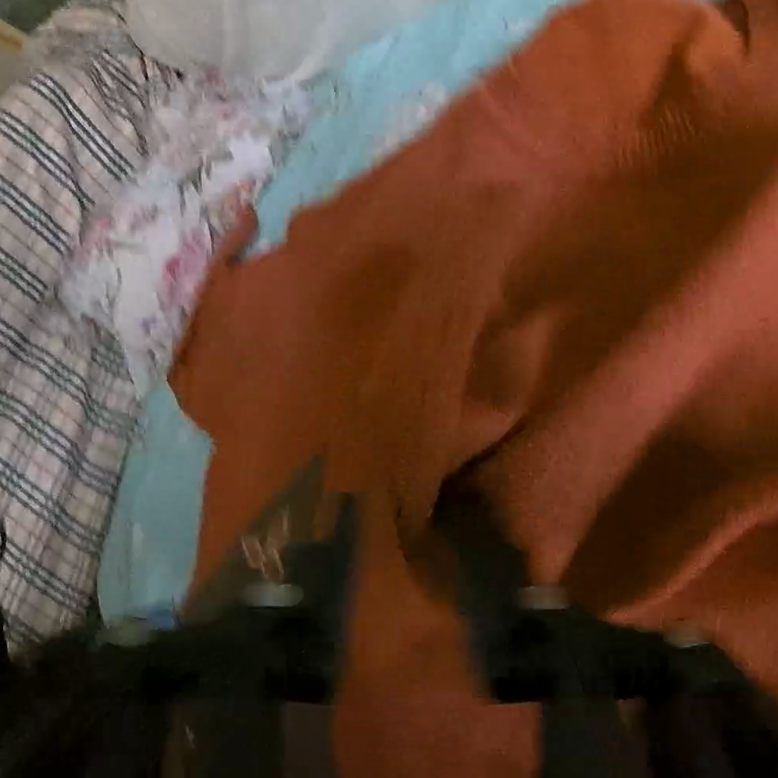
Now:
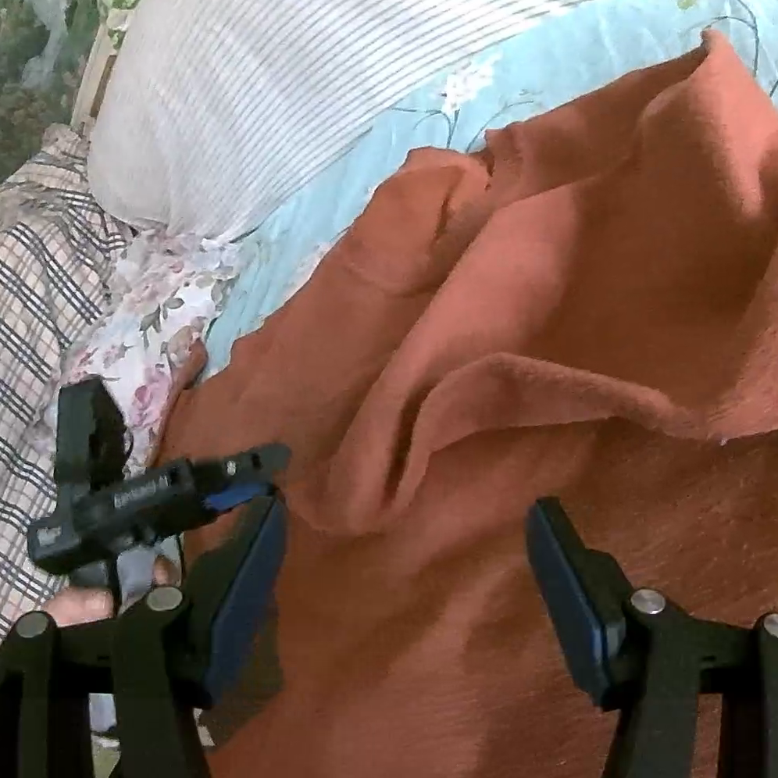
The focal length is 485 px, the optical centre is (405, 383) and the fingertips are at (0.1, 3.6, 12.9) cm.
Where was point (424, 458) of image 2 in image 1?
[708, 555]
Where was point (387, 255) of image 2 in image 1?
[570, 114]
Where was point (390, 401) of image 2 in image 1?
[633, 414]
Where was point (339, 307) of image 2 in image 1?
[479, 181]
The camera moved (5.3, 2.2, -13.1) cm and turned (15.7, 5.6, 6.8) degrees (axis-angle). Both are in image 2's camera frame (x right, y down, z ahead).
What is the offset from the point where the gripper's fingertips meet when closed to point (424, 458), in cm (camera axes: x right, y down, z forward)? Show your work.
In image 1: (708, 555)
Lens distortion: too large to triangulate
Depth ≈ 21.9 cm
Right of the camera = (x - centre x) × depth / focal length = (424 - 405) × 21.9 / 485 = 0.9 cm
Down from the camera = (y - centre y) × depth / focal length = (458 - 383) × 21.9 / 485 = 3.4 cm
From the fingertips = (right, down, depth) - fingertips = (0.9, 3.4, 21.9) - (0.1, 3.6, 12.9) = (0.8, -0.2, 9.0) cm
Between the fingers? no
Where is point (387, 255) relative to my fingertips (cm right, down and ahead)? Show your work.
In image 1: (570, 114)
Lens distortion: too large to triangulate
Depth ≈ 33.6 cm
Right of the camera ≈ -1.3 cm
Down from the camera ≈ -9.2 cm
From the fingertips = (right, down, depth) - fingertips = (-1.3, -9.2, 33.6) - (0.1, 3.6, 12.9) = (-1.4, -12.8, 20.7) cm
Between the fingers? no
